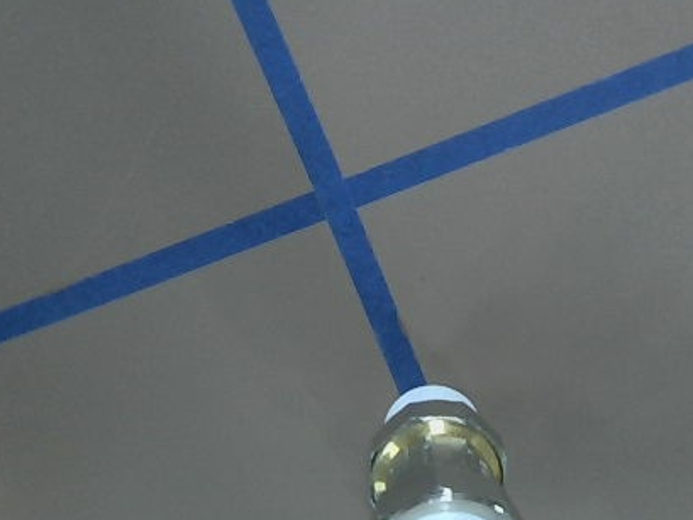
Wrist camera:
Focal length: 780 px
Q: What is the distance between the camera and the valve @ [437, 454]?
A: Estimated at 21 cm.
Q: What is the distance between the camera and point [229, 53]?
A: Estimated at 24 cm.
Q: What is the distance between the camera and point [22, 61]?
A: Estimated at 25 cm.
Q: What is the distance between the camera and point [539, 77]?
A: Estimated at 23 cm.
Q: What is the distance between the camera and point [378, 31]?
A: Estimated at 23 cm.
